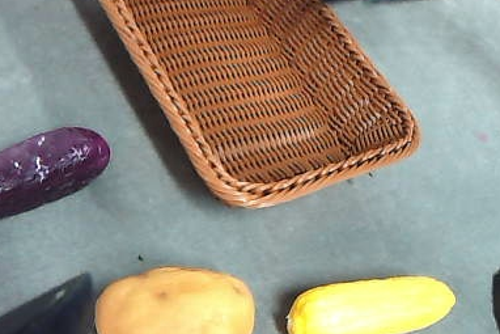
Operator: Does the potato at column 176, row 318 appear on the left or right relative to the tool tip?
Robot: left
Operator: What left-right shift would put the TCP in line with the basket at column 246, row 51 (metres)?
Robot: left 0.045
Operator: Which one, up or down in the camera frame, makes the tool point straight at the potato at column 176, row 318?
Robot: down
